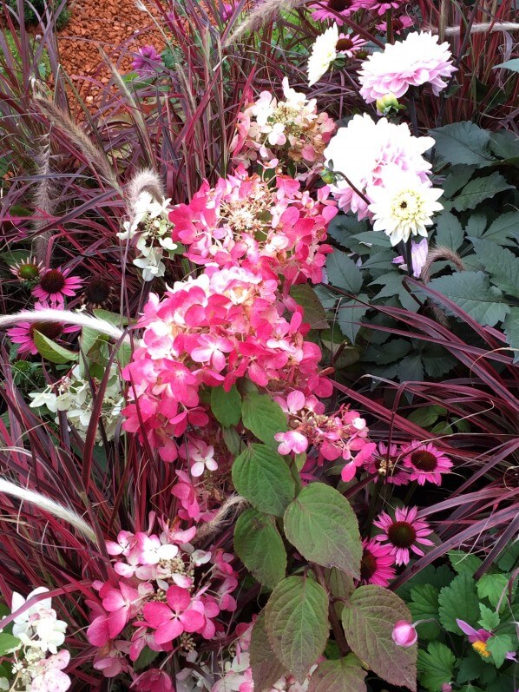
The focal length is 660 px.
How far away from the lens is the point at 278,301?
49.6 inches

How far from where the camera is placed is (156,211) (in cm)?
143

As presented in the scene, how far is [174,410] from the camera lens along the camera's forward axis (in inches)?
38.3

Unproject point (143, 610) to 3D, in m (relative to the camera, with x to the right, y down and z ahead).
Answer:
(-0.17, 0.39, 0.96)

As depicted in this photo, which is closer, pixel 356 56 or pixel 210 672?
pixel 210 672

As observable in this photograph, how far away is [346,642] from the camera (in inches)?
42.2

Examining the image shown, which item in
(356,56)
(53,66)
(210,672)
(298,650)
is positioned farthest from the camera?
(53,66)

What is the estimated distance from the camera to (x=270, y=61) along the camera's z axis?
7.50 feet

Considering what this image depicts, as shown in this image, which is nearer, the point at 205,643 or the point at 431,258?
the point at 205,643

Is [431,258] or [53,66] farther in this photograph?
[53,66]

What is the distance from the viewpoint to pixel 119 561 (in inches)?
41.6

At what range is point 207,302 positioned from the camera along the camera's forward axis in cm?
100

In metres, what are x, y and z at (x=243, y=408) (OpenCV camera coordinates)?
(-0.02, 0.09, 1.00)

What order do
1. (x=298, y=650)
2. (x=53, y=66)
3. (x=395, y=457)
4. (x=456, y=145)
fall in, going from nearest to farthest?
(x=298, y=650) → (x=395, y=457) → (x=456, y=145) → (x=53, y=66)

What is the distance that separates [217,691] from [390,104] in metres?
1.23

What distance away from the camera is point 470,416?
4.50 ft

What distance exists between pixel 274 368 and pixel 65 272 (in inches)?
39.5

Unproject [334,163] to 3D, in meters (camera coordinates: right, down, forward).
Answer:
(0.16, -0.38, 1.37)

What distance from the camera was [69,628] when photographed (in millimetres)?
1067

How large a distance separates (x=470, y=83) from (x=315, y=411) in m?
1.34

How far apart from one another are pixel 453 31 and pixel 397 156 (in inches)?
33.2

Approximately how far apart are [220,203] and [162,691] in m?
0.86

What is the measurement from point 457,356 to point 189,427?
62cm
